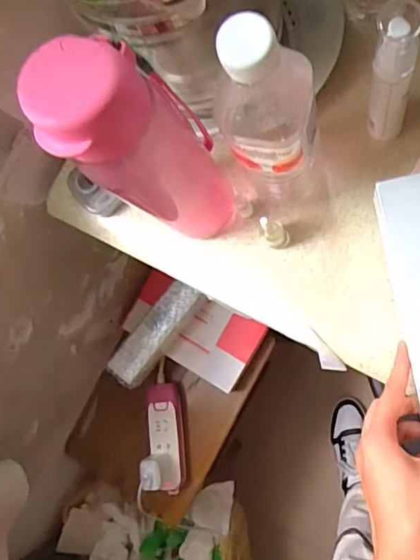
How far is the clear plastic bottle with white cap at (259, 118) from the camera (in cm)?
37.4
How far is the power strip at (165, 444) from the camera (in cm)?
84.4
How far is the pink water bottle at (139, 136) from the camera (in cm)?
36.9
